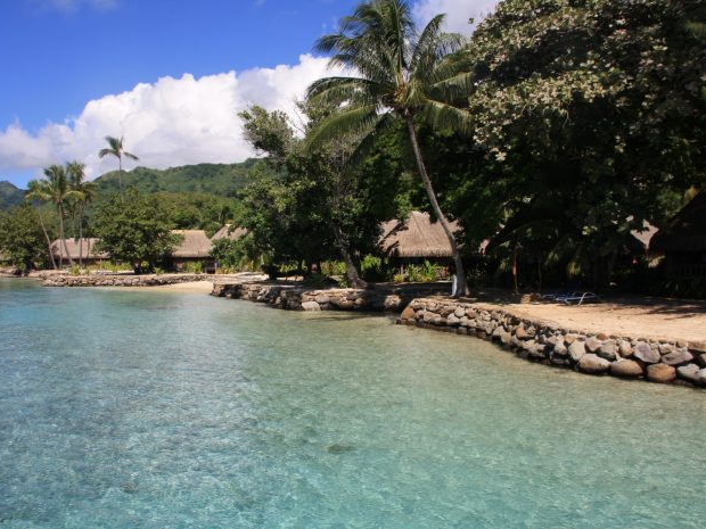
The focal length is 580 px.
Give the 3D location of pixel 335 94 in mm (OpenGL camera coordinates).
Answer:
(-554, 5297, -18241)

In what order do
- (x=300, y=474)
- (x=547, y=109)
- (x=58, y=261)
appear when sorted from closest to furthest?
(x=300, y=474) → (x=547, y=109) → (x=58, y=261)

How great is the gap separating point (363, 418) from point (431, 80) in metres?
12.6

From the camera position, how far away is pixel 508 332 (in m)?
14.6

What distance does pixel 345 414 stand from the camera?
29.9ft

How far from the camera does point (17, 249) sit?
5901 centimetres

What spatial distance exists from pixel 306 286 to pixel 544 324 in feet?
59.5

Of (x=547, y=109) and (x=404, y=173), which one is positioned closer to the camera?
(x=547, y=109)

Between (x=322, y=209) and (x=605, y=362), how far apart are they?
15297mm

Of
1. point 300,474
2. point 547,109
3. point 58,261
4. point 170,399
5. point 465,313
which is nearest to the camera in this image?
point 300,474

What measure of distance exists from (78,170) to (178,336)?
45.5 metres

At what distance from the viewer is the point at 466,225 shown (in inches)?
792

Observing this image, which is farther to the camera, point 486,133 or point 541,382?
point 486,133

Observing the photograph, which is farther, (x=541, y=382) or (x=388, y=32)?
(x=388, y=32)

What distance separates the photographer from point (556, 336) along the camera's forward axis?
1245cm

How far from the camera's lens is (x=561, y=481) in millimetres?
6536

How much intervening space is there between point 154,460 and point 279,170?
19672mm

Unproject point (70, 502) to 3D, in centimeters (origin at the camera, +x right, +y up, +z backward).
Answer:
(-297, -250, -606)

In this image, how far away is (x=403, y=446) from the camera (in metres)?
7.67

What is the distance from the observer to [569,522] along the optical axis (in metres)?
5.62

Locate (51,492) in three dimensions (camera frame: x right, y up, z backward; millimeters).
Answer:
(-3294, -2490, -6301)

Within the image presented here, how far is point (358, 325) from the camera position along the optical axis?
1908cm

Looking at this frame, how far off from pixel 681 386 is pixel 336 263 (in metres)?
25.5
